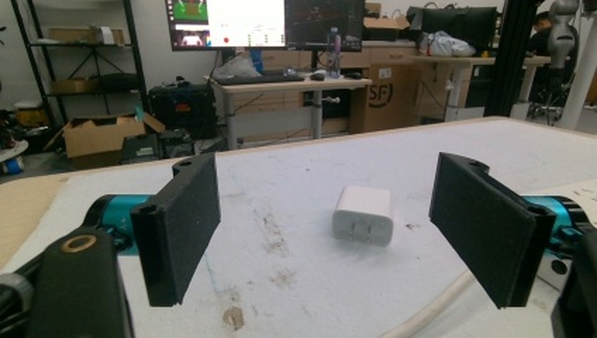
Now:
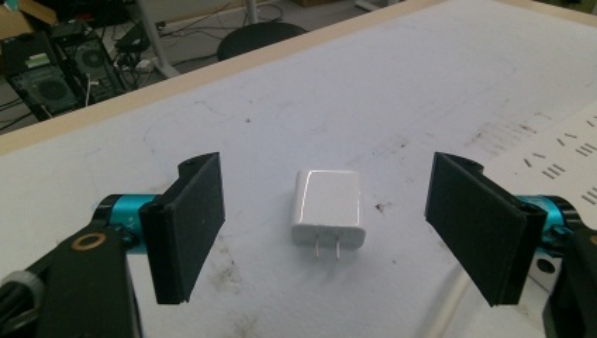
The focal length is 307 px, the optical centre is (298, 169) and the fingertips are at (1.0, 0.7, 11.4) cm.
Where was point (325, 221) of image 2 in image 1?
[360, 210]
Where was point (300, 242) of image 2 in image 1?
[339, 233]
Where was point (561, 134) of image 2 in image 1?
[577, 189]
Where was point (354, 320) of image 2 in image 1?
[378, 286]
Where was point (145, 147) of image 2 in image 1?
[228, 174]
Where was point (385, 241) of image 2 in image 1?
[411, 245]
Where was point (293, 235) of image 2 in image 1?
[334, 226]
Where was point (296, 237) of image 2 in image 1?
[336, 226]
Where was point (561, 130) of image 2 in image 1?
[578, 187]
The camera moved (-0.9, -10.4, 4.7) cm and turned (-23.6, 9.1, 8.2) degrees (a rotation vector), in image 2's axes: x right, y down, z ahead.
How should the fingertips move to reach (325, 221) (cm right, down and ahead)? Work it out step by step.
In image 1: (360, 210)
Lens distortion: small
Without the rotation = (360, 210) rotated by (23.6, -9.1, -8.2) degrees = (307, 76)
Shift in y = 76 - 221 = -145 px
Pixels from centre = 76 - 169 = -93 px
Depth = (focal length × move down - pixels from centre × move ahead) / shift = (307 × (-10.4) - (-93) × 4.7) / (-145) = (-3192.8 - (-437.1)) / (-145) = -2755.7 / (-145) = 19.0 cm
Right of the camera = (x - centre x) × depth / focal length = (325 - 298) × 19.0 / 307 = 1.7 cm
Down from the camera = (y - centre y) × depth / focal length = (221 - 169) × 19.0 / 307 = 3.2 cm
Offset = (right, down, depth) - fingertips = (1.7, 3.2, 19.0) - (1.0, 0.7, 11.4) = (0.7, 2.5, 7.6) cm
Between the fingers? no
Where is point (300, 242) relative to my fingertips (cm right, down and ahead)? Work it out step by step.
In image 1: (339, 233)
Lens distortion: small
Without the rotation = (339, 233) rotated by (23.6, -9.1, -8.2) degrees = (289, 102)
Shift in y = 102 - 242 = -140 px
Pixels from centre = 102 - 169 = -67 px
Depth = (focal length × move down - pixels from centre × move ahead) / shift = (307 × (-10.4) - (-67) × 4.7) / (-140) = (-3192.8 - (-314.9)) / (-140) = -2877.9 / (-140) = 20.6 cm
Right of the camera = (x - centre x) × depth / focal length = (300 - 298) × 20.6 / 307 = 0.1 cm
Down from the camera = (y - centre y) × depth / focal length = (242 - 169) × 20.6 / 307 = 4.9 cm
Offset = (right, down, depth) - fingertips = (0.1, 4.9, 20.6) - (1.0, 0.7, 11.4) = (-0.9, 4.2, 9.2) cm
Between the fingers? no
